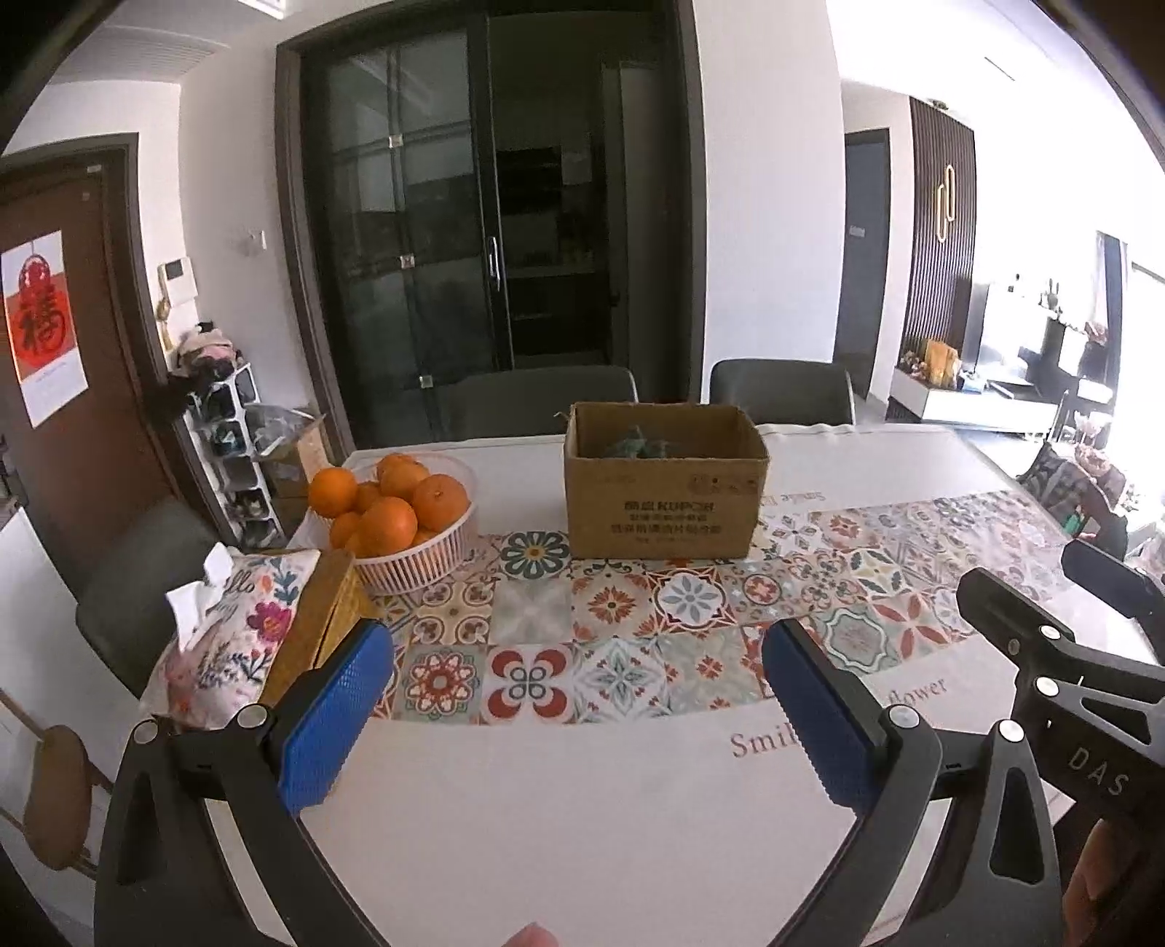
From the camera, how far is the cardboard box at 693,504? Approximately 19.9 inches.
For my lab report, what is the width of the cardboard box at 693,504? Approximately 9.0 inches.
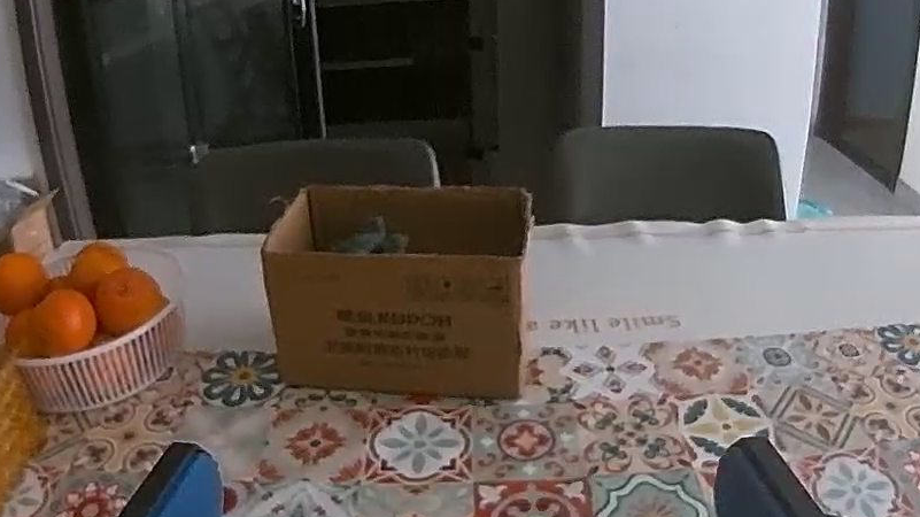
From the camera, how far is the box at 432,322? Approximately 24.3 inches.
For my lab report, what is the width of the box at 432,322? Approximately 9.0 inches.
